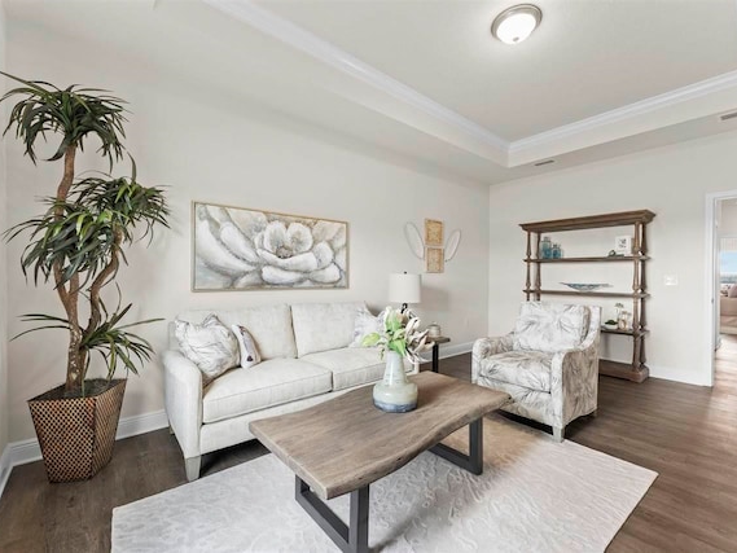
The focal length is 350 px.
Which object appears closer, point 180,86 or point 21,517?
point 21,517

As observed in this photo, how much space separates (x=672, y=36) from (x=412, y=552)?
3.67 metres

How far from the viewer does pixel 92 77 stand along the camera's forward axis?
2.47 metres

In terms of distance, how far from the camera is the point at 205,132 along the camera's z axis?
2933 mm

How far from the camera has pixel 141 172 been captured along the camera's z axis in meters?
2.65

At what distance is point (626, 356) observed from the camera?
4282 millimetres

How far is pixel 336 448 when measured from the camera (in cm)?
147

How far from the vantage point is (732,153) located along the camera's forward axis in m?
3.55

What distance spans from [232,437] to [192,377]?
1.51ft

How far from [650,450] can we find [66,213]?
12.8 ft

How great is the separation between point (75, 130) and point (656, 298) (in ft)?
18.3

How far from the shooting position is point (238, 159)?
3118mm

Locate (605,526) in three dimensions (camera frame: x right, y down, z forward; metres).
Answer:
(1.12, 1.18, 1.62)

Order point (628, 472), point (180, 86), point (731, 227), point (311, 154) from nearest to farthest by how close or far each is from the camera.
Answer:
1. point (628, 472)
2. point (180, 86)
3. point (311, 154)
4. point (731, 227)

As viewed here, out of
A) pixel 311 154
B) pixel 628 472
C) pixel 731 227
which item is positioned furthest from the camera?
pixel 731 227

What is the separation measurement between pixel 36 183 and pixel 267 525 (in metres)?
2.51

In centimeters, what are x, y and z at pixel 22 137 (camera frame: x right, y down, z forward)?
(-216, -87, 222)

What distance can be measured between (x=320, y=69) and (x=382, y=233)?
1938mm

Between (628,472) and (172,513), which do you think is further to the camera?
(628,472)

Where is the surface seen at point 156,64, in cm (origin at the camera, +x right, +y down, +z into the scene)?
(-153, -153, 254)

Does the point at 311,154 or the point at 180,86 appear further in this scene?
the point at 311,154

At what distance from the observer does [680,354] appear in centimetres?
388

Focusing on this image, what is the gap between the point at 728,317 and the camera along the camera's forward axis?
676cm
